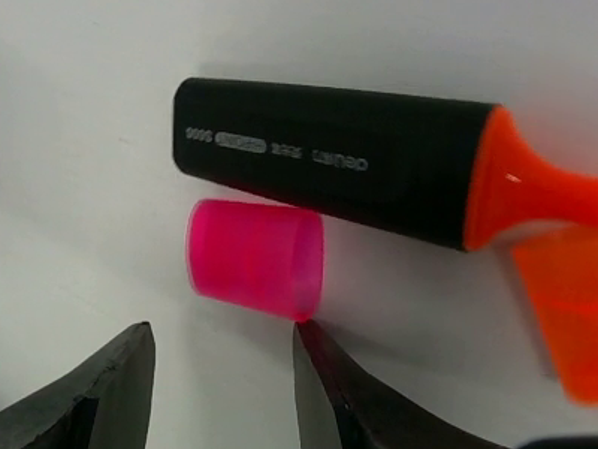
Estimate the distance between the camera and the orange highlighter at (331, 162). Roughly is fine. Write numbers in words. One hundred twenty-three millimetres
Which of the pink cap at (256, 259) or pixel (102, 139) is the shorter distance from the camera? The pink cap at (256, 259)
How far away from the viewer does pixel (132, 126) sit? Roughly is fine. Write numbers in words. One hundred sixty-three millimetres
